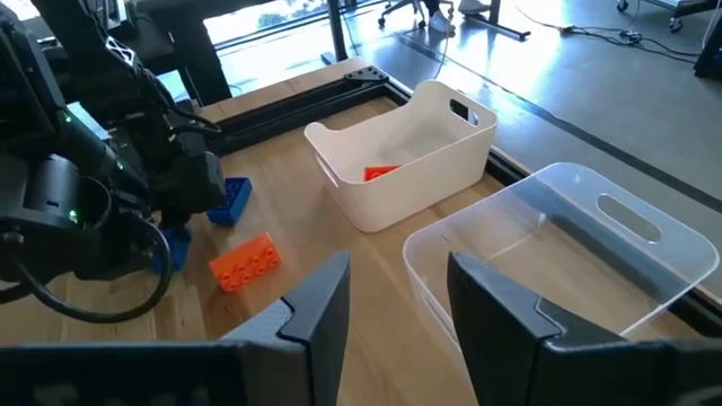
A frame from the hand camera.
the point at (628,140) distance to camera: 183 centimetres.
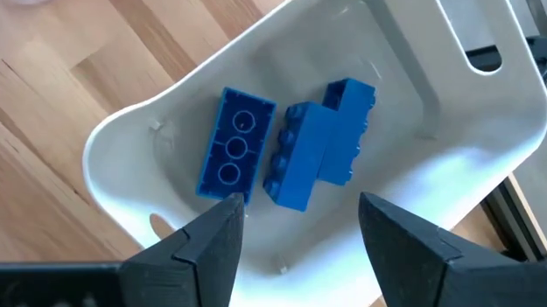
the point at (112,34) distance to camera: 17 centimetres.
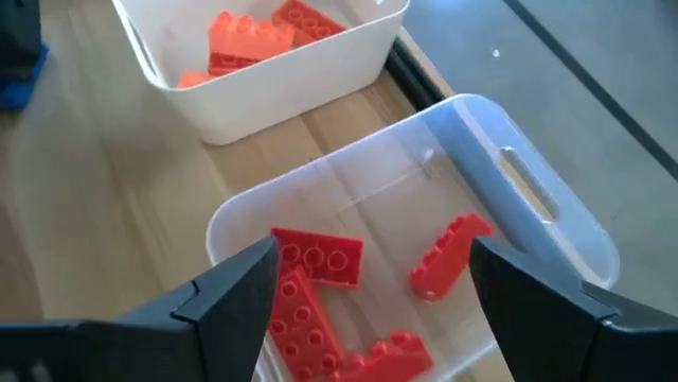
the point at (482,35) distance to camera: 156 centimetres.
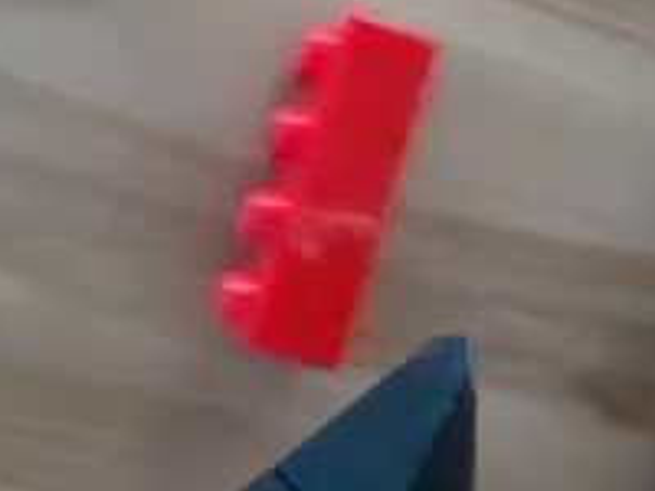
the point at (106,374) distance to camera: 23 centimetres.
